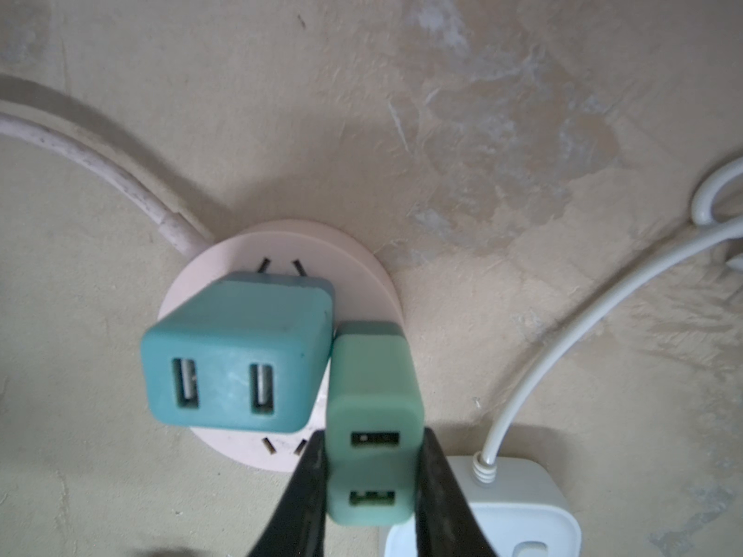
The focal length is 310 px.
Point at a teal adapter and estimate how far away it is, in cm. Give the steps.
Position in the image: (373, 409)
Opposite edges: (326, 424), (423, 424)
Apparent size = 423 - 326 = 97 px
Actual size ≈ 2.4 cm
Depth = focal length × actual size / apparent size = 310 × 2.4 / 97 = 7.7 cm
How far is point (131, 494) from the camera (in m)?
0.178
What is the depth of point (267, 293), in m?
0.093
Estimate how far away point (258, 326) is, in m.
0.076
